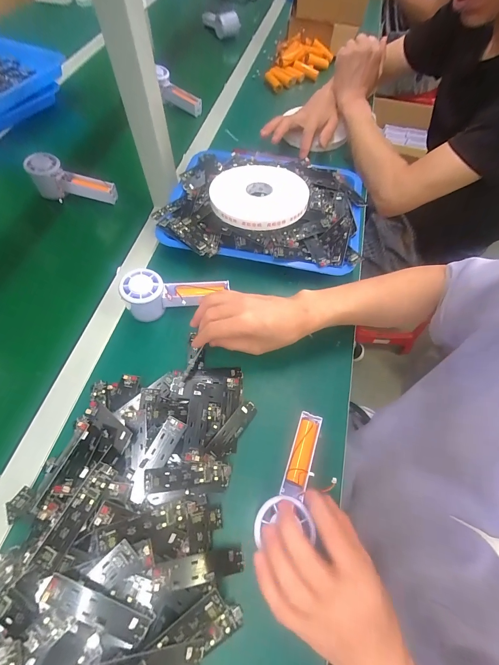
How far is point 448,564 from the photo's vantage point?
25.9 cm

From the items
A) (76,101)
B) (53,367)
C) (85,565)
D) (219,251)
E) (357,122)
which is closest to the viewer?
(85,565)

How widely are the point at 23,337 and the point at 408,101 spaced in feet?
6.470

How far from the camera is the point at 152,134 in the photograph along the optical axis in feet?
1.457

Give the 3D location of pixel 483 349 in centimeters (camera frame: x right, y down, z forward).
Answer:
(24.5, 1.8, 30.7)

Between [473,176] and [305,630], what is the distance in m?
0.676

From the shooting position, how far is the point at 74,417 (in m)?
0.373

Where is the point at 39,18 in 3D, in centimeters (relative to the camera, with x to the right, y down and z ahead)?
(-69.9, -104.5, 97.5)

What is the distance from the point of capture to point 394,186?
0.551 meters

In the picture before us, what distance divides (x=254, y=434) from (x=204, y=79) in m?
1.399

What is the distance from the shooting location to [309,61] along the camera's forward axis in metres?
0.827

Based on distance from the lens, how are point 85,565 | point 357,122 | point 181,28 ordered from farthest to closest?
1. point 181,28
2. point 357,122
3. point 85,565

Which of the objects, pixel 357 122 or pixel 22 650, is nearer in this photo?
pixel 22 650

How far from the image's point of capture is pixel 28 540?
297 mm

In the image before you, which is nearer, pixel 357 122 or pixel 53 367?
pixel 357 122

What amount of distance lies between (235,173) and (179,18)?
94.2cm

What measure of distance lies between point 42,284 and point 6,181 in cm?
24.2

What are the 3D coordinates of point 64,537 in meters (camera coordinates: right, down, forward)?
(-0.170, 0.190, 0.271)

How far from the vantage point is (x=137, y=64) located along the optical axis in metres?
0.363

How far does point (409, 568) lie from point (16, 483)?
438 millimetres

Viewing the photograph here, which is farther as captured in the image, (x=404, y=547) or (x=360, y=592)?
(x=404, y=547)

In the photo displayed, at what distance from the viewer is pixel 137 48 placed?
0.351 m

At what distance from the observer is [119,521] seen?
0.278 metres
